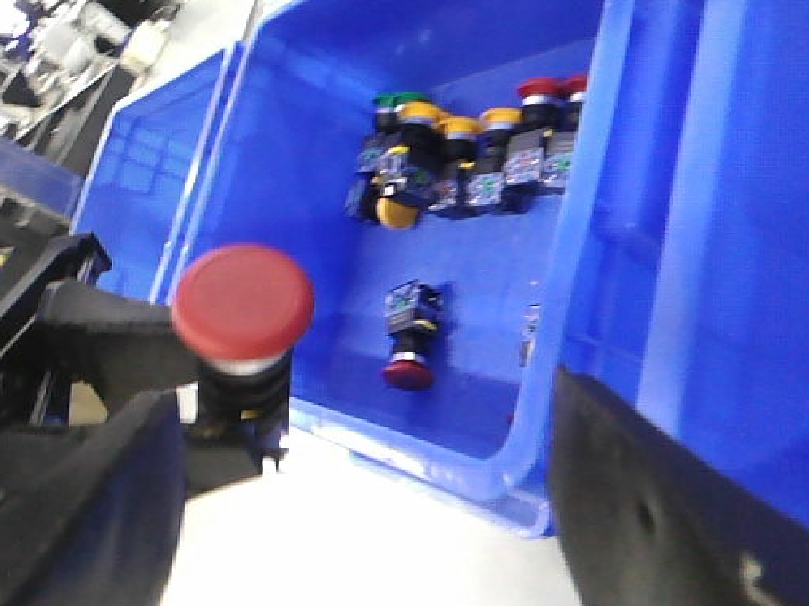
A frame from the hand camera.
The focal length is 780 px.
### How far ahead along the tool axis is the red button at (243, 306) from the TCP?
3.5 in

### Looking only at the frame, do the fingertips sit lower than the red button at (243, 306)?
Yes

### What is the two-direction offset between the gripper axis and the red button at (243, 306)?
Left: 1.2 in, then down: 0.9 in

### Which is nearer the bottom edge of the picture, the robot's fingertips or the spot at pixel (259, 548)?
The spot at pixel (259, 548)

